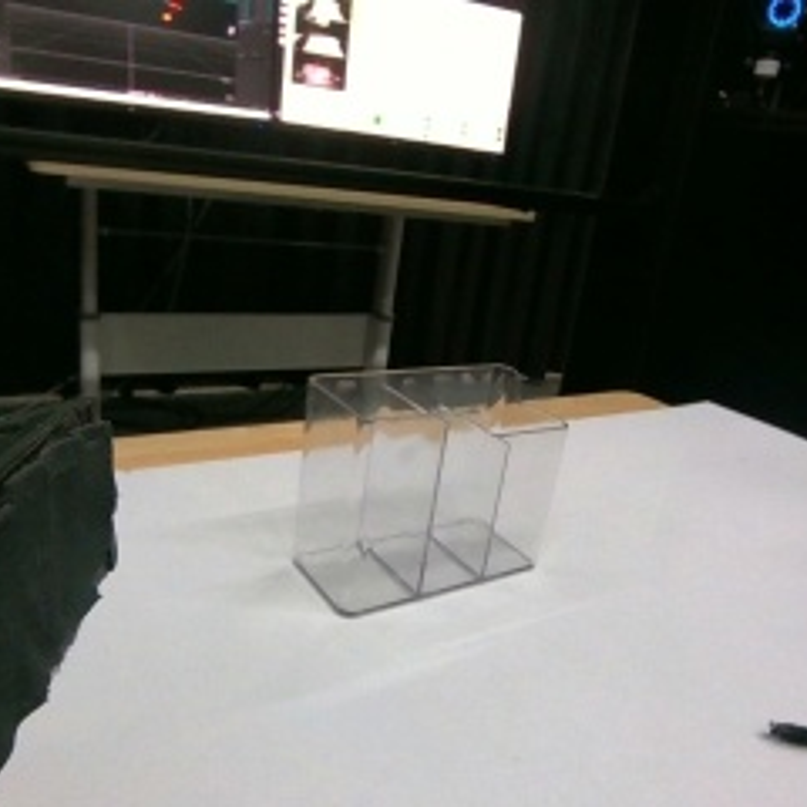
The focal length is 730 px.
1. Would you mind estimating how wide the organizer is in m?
Approx. 0.133m
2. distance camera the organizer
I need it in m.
Approx. 0.338m
